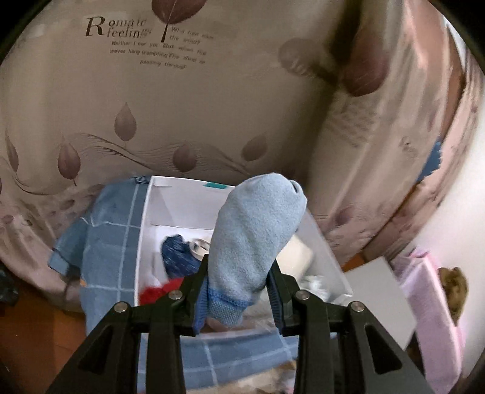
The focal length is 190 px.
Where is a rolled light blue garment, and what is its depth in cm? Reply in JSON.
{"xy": [255, 239], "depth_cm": 9.7}
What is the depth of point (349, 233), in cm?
56.9
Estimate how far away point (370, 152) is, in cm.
36.8
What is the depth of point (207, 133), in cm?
36.5
